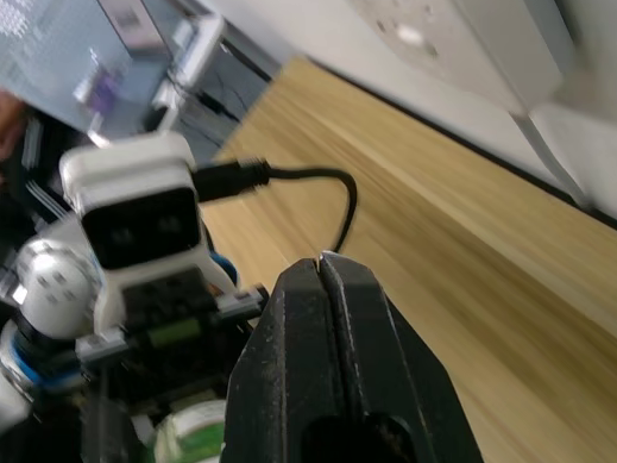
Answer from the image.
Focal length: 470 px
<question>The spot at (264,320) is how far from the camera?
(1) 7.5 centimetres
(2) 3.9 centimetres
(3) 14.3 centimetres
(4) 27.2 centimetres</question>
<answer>(1)</answer>
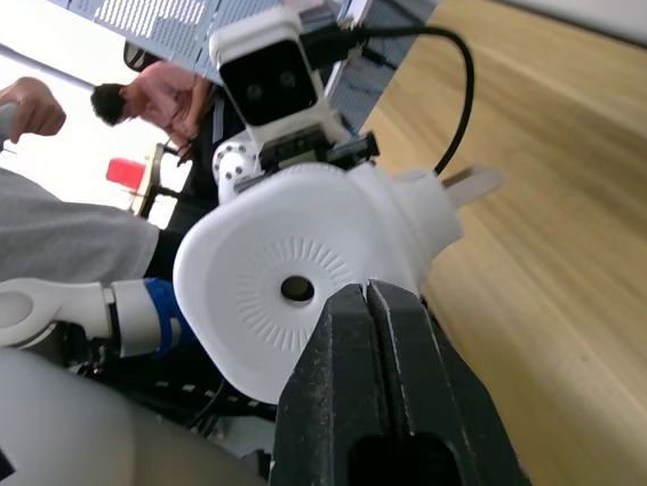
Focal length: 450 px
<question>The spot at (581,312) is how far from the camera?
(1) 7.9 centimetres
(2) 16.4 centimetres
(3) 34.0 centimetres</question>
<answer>(3)</answer>
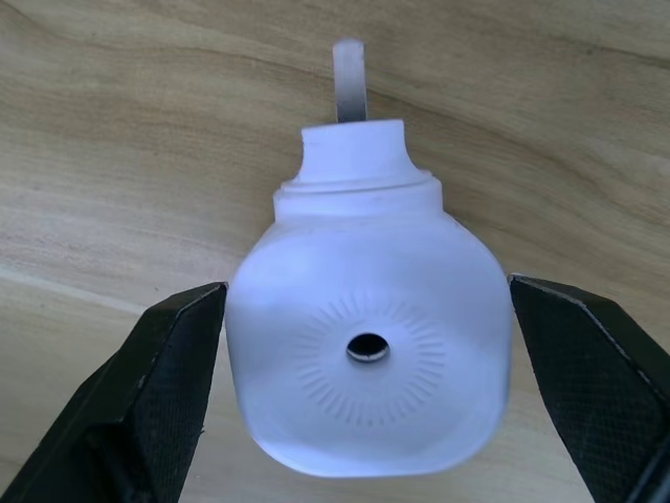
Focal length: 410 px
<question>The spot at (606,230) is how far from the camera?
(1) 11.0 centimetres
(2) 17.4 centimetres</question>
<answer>(1)</answer>
